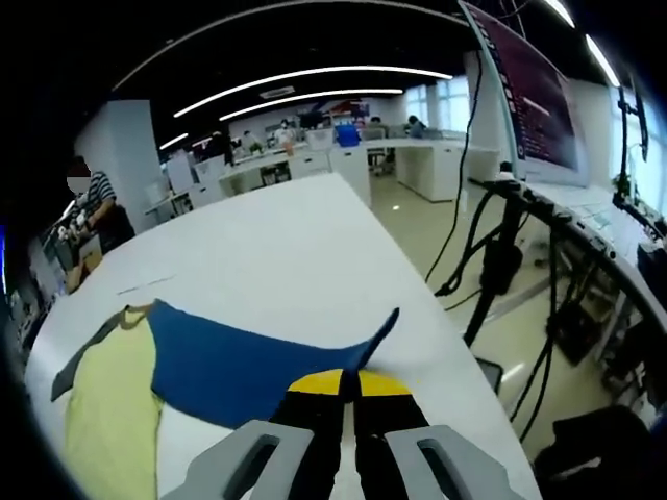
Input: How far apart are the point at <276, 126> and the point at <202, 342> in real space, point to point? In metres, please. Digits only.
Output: 5.78
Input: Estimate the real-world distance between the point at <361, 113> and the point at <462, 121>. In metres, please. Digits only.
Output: 2.29
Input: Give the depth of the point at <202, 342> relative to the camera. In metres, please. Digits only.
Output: 0.23
